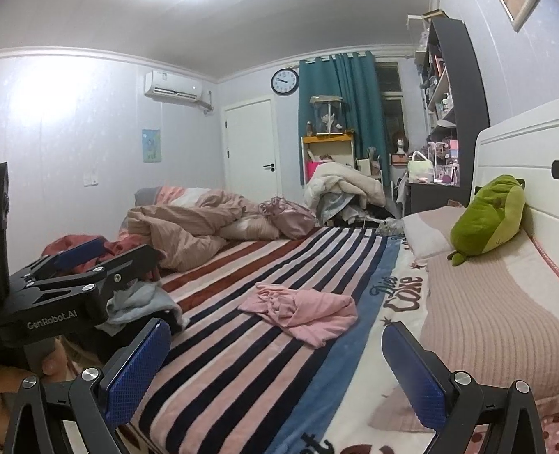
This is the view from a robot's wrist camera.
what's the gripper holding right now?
nothing, it's empty
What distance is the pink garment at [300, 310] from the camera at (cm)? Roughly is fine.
54
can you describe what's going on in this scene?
it's a bedroom with a large bed area covered in striped and patterned bedding, with rumpled blankets piled on the left and a piece of pink fabric lying in the middle. a green plush-looking cushion leans against a white headboard on the right, and the back of the room has a white door, a wall clock, teal curtains and a tall dark shelf. black gripper parts with blue pads show at the bottom and left of the view.
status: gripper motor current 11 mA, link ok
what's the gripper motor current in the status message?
the gripper motor current is 11 mA.
